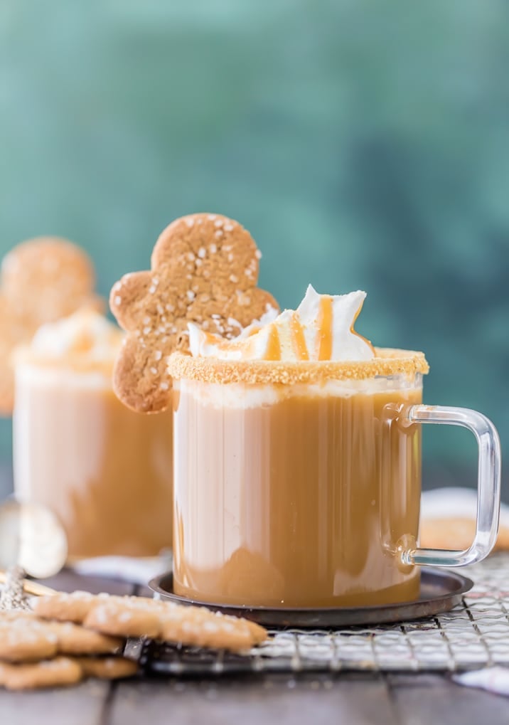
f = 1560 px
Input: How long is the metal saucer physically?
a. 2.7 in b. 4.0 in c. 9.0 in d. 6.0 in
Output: b. 4.0 in
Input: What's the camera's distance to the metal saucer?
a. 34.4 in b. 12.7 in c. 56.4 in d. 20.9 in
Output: d. 20.9 in
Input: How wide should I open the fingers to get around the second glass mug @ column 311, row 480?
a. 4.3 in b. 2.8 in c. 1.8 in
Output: a. 4.3 in
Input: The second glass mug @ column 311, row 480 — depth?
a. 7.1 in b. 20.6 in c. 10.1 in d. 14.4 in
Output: b. 20.6 in
